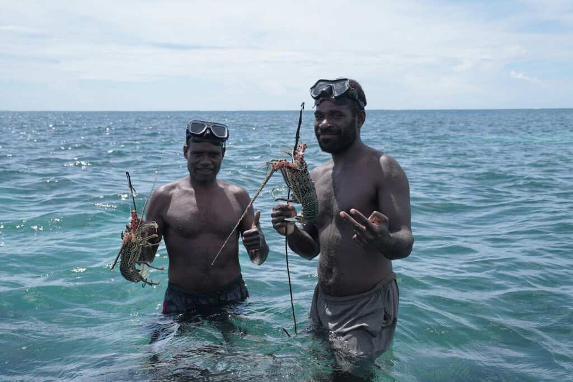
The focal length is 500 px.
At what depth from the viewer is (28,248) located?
848 centimetres

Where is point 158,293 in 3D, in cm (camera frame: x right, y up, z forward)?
(-175, -141, 687)

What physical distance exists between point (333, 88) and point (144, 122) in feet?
246

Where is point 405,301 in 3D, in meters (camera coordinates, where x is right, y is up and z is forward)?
(1.55, -1.43, 6.51)

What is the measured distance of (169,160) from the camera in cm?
2120

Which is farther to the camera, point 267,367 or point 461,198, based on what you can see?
point 461,198

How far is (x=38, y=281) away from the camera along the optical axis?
7051mm

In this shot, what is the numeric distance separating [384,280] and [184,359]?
1742 millimetres

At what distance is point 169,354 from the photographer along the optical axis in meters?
4.22

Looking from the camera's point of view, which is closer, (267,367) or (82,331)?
(267,367)

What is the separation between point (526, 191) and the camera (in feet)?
44.5

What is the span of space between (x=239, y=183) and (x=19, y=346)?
1007cm

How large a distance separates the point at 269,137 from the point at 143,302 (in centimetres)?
3166

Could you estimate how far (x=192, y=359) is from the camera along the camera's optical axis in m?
4.09

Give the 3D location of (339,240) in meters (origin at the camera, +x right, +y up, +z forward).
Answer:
(0.41, -0.38, 3.87)

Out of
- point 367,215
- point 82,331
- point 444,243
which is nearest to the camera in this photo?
point 367,215

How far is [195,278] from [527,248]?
616 cm

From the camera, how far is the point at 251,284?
7141 millimetres

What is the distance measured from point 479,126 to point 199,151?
57.9 m

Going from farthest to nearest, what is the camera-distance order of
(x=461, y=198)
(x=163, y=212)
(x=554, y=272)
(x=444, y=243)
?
1. (x=461, y=198)
2. (x=444, y=243)
3. (x=554, y=272)
4. (x=163, y=212)

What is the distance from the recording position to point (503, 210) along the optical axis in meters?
11.4

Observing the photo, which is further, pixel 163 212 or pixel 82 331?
pixel 82 331

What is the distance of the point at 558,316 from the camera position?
588 centimetres
